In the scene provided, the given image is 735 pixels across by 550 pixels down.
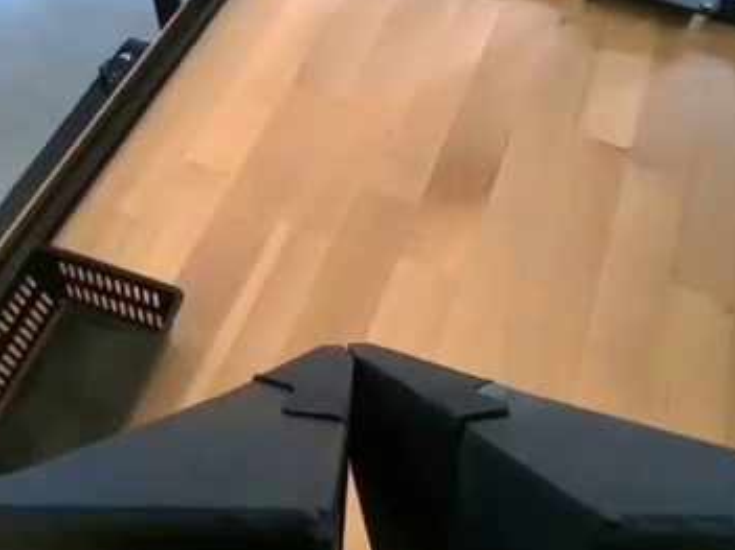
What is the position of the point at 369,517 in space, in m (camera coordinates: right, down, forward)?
(0.000, 0.032, 0.090)

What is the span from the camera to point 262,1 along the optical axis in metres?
0.65

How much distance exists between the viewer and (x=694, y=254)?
545 millimetres

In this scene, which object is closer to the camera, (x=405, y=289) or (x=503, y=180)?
(x=405, y=289)

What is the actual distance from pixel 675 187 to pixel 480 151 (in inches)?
6.18

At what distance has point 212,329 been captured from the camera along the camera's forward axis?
0.47 meters

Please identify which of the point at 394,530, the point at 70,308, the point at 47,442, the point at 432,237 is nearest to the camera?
the point at 394,530

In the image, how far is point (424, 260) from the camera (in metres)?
0.52

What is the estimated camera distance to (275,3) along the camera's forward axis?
65.2 centimetres

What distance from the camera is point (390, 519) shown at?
80mm

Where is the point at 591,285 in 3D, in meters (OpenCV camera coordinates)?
(0.162, 0.007, 0.522)

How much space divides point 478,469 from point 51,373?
44.1 centimetres

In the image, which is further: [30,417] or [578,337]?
[578,337]

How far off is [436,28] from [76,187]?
36.8 centimetres

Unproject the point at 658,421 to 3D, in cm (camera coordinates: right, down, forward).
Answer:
(18.9, 9.6, 47.2)

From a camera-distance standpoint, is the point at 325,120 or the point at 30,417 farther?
the point at 325,120

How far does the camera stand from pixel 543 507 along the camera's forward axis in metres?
0.05

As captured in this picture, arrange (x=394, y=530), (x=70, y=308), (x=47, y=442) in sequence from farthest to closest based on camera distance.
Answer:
1. (x=70, y=308)
2. (x=47, y=442)
3. (x=394, y=530)

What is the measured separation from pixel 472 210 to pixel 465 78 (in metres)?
0.15

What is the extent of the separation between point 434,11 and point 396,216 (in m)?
0.25

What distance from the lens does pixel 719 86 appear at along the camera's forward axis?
0.65m

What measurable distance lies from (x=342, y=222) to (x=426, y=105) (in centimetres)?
14.8

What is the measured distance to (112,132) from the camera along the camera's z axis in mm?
543
